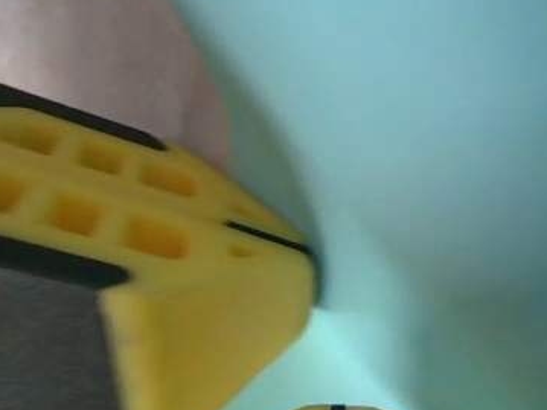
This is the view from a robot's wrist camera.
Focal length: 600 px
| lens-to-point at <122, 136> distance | 116 millimetres. |
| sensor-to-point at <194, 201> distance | 105 millimetres. |
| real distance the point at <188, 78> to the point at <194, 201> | 34 millimetres. |
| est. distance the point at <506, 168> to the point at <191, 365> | 53 millimetres. |
